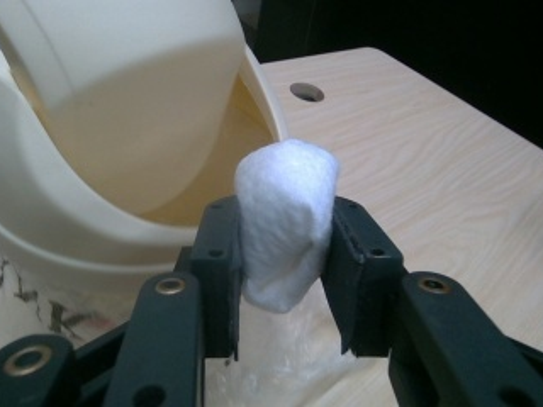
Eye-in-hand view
Input: Next, the distance between the cream plastic swing-lid bin located at (x=56, y=170) and the white cotton wad located at (x=285, y=224). (Unit: cm) Format: JSON
Output: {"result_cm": 7.0}
Input: How distant is the spot at pixel (x=323, y=94) from the spot at pixel (x=367, y=160), in cm? Format: JSON
Output: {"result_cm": 14.1}
Input: Determine the distance from the spot at pixel (x=369, y=229) to the spot at pixel (x=192, y=297). (Unit: cm) Format: JSON
Output: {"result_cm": 4.4}
Input: Tell me the distance from the camera to the cream plastic swing-lid bin located at (x=56, y=170). (Unit: cm) Format: JSON
Output: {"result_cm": 10.4}
Input: From the camera, how far is the white cotton wad located at (x=285, y=224), in cm? Format: JSON
Output: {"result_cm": 9.1}
Input: Measure the straight-line distance from the spot at pixel (x=172, y=262) to the spot at pixel (x=73, y=199). (Unit: cm) Format: JSON
Output: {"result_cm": 3.5}
Input: What's the z-distance of the spot at pixel (x=172, y=262) from the camera, in cm? Format: JSON
Output: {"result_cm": 11.0}
Input: Estimate how far from the lens the spot at pixel (x=323, y=94) is. (Unit: cm) Format: JSON
Output: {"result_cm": 51.9}
